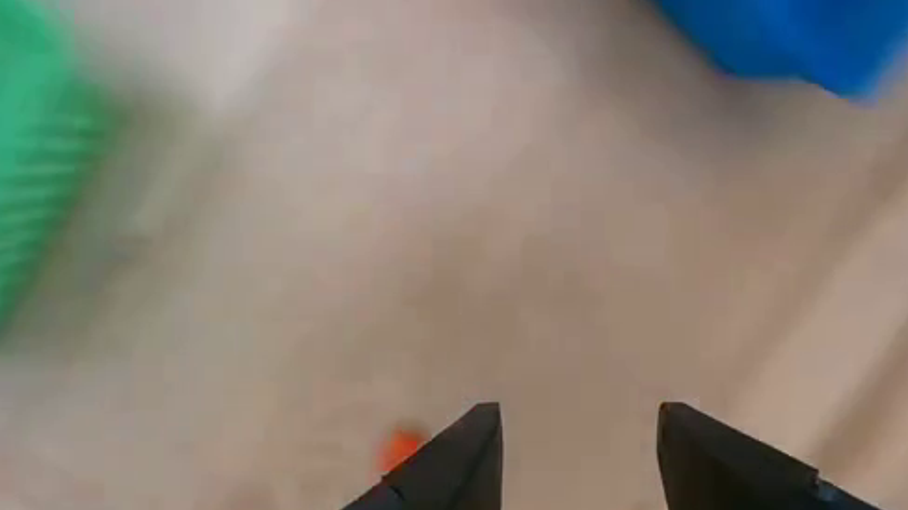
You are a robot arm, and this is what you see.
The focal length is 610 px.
right or left: where does the green basket at (19, 118) have to go to get to the blue basket at (828, 56)?

Right

Moving 4 inches along the pointing direction, do the gripper's fingertips overshoot the blue basket at (828, 56)?

Yes

To decrease the distance from the green basket at (19, 118), which vertical direction in the image should the gripper take?

Up

